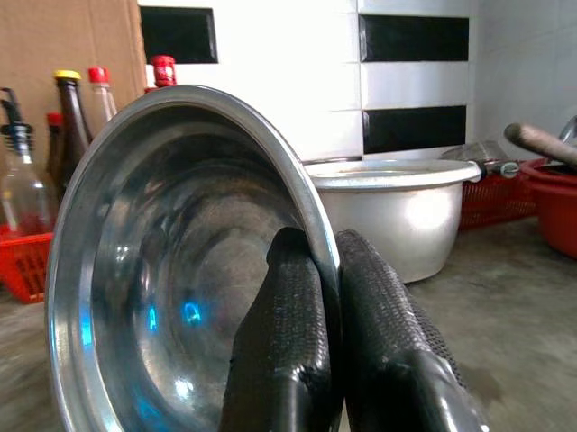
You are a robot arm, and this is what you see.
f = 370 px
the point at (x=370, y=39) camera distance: 771 mm
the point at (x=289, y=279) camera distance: 68 mm
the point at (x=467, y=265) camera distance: 437 mm
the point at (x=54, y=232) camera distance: 153 mm
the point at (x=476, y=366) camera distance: 253 mm
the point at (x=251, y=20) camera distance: 686 mm
